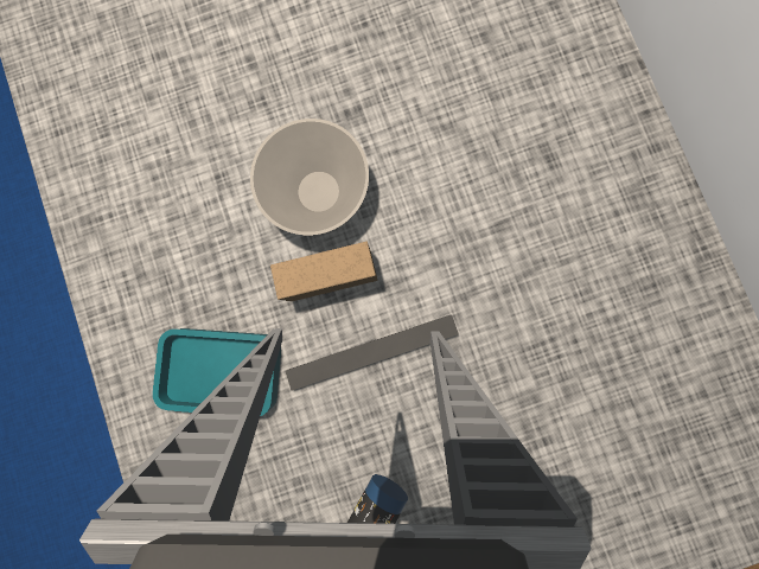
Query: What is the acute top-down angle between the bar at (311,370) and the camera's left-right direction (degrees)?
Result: 19°
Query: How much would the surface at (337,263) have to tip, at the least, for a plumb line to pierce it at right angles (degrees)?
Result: 0°
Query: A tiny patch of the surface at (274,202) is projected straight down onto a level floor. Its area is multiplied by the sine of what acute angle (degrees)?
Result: 33°
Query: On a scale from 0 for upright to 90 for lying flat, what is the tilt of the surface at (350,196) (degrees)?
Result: 34°
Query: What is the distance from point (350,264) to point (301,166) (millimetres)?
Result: 148 mm
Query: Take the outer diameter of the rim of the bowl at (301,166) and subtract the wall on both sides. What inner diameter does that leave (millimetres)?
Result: 123 mm
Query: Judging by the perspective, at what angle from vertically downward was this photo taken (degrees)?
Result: 5°
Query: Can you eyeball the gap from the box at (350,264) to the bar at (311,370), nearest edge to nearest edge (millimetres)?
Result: 66 mm
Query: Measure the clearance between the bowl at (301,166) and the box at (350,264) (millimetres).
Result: 20 mm
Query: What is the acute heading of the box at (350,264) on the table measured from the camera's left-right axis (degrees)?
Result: 14°
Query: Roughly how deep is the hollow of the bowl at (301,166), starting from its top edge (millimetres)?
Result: 55 mm
